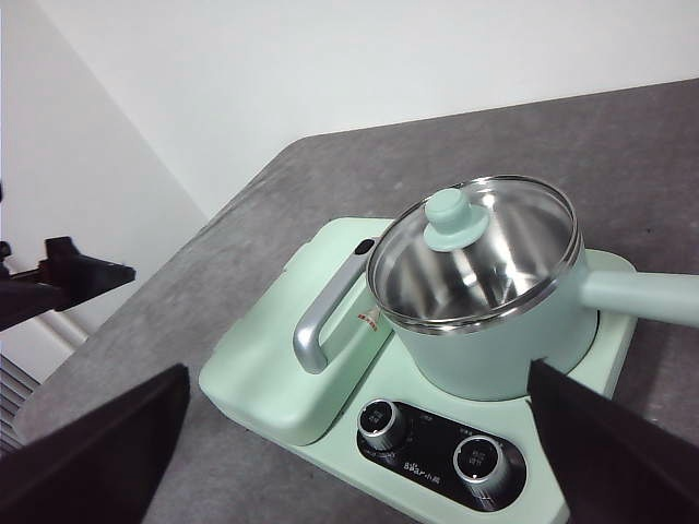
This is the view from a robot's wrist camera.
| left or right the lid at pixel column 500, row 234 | right |
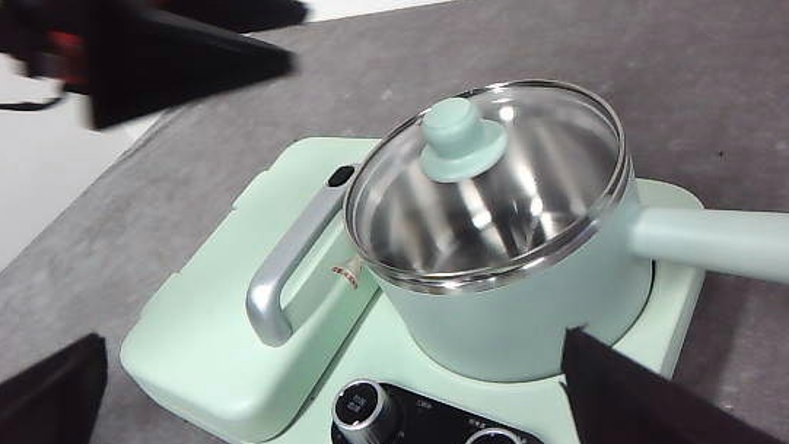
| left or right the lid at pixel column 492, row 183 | right |
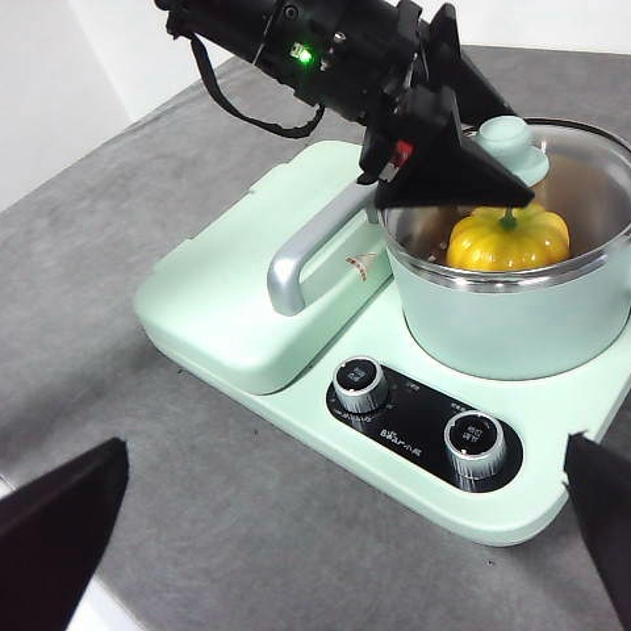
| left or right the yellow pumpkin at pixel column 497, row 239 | right |
